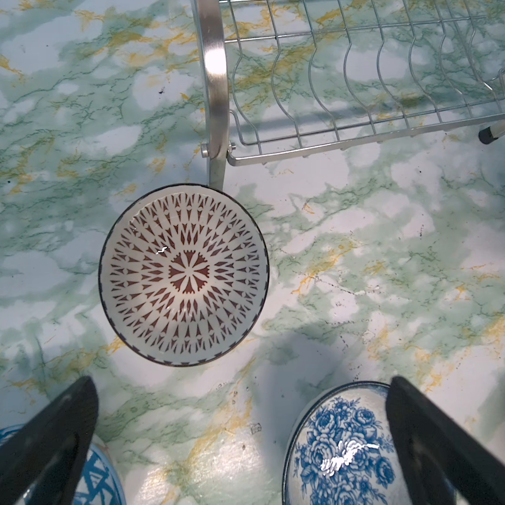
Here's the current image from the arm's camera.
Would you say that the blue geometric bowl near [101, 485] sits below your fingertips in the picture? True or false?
true
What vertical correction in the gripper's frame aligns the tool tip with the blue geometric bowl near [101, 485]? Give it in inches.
down 5.0 inches
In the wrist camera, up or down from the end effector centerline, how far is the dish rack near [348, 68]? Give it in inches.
up 3.3 inches
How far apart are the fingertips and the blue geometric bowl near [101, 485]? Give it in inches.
6.1 inches
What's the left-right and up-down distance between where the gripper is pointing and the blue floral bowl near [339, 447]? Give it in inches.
right 3.3 inches and down 6.7 inches
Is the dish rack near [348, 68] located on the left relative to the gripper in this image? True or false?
false
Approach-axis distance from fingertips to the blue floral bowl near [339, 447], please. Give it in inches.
3.0 inches
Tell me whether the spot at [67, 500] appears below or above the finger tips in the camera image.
below
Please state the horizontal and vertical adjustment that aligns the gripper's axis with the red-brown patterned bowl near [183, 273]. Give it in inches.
left 1.7 inches and down 2.2 inches
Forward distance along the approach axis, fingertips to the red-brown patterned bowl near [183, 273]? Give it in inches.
5.5 inches
